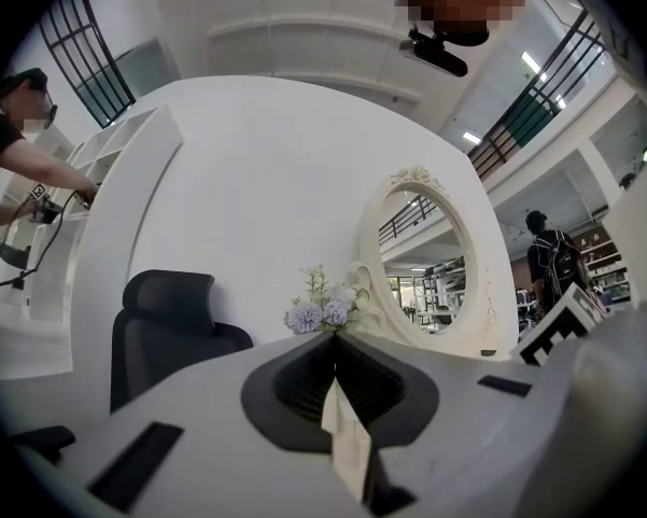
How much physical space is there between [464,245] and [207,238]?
1.033 meters

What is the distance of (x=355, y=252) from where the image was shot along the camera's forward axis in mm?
523

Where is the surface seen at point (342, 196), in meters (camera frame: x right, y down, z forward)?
(0.072, -0.235, 0.582)

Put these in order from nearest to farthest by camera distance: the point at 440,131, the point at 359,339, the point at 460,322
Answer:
the point at 359,339, the point at 460,322, the point at 440,131

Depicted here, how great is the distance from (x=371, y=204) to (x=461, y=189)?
2.109ft

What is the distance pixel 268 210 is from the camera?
0.550 meters

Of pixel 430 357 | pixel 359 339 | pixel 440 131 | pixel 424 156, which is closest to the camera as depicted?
pixel 430 357

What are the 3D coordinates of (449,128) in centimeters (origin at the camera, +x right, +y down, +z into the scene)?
(334.5, -348.4, 288.9)

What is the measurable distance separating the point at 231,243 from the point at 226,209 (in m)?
0.145

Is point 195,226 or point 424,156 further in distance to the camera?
point 424,156

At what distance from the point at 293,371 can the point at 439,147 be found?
4.345ft

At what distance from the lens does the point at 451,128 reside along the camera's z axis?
112.80 inches

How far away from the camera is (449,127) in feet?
9.389

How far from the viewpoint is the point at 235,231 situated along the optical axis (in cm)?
52.4

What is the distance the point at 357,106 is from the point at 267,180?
869mm

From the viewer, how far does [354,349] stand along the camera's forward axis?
8.7cm

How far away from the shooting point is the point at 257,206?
1.811ft

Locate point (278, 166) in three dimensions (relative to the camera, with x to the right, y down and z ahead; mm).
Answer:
(-190, -382, 605)

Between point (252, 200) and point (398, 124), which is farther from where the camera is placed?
point (398, 124)

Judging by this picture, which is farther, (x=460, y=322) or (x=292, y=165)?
(x=292, y=165)

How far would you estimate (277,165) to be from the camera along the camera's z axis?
0.606 metres

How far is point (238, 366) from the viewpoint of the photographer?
0.065 m

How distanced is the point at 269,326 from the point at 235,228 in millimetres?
348
